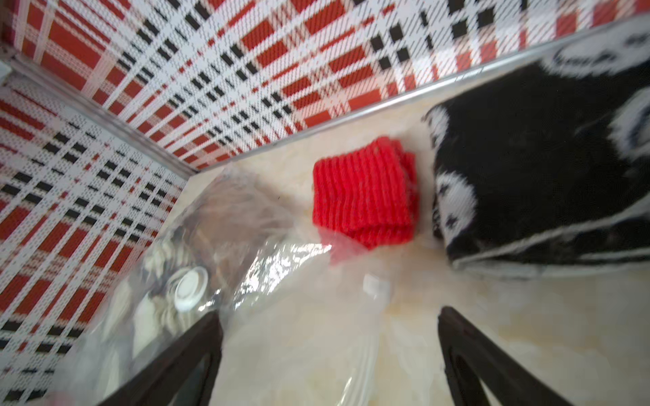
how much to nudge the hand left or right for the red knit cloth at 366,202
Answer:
From here, 4.2 centimetres right.
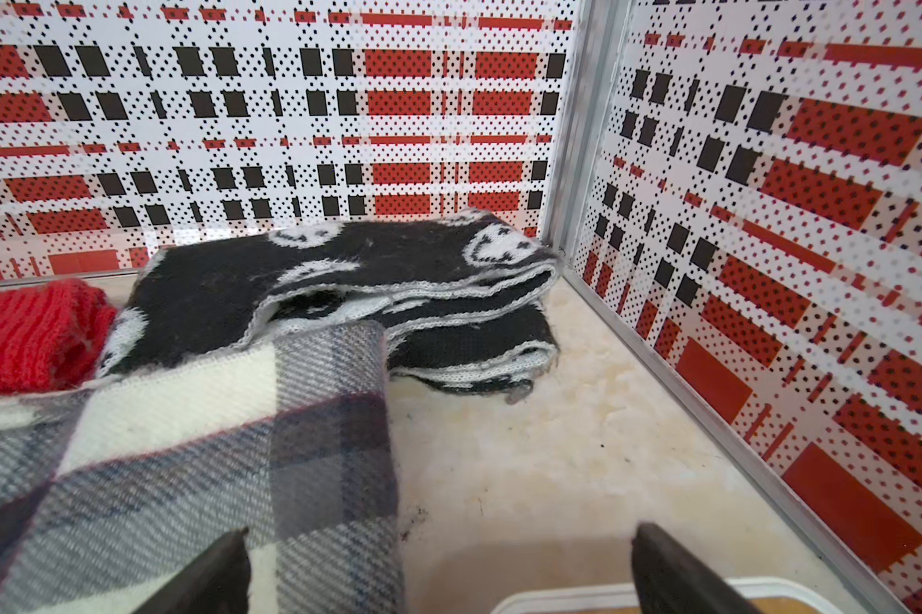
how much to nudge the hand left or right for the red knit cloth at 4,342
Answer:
From here, 27.5 centimetres left.
